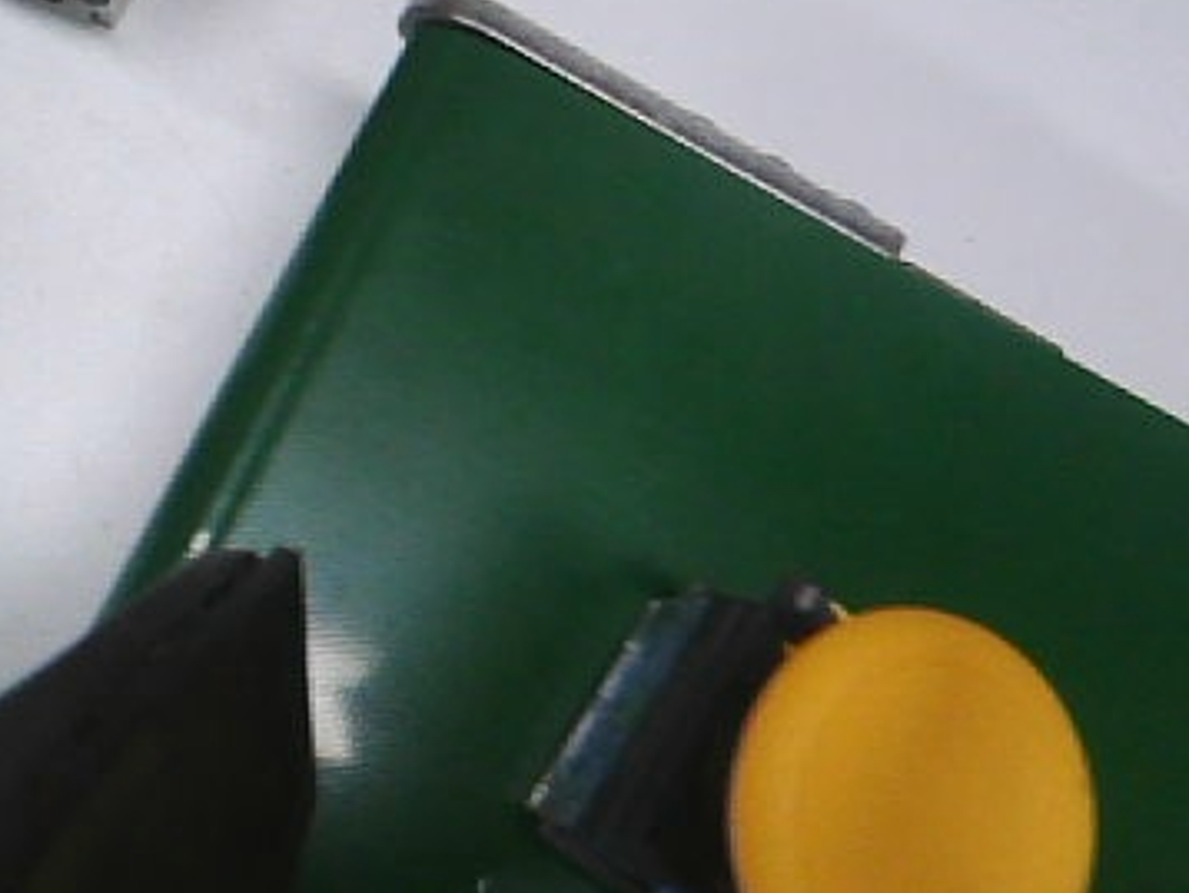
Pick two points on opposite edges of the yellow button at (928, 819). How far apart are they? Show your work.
Real size ~ 3.1 cm
Endpoints: (732, 819), (1094, 819)
Size in pixels = 1094 - 732 = 362 px
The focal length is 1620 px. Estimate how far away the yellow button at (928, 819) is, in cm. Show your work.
Distance from the camera = focal length * real size / size in pixels = 1620 * 3.1 / 362 = 13.9 cm
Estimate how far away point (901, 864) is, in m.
0.130
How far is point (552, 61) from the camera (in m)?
0.234
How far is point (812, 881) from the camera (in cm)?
12.7
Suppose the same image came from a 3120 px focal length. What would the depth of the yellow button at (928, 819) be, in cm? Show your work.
Distance from the camera = focal length * real size / size in pixels = 3120 * 3.1 / 362 = 26.7 cm
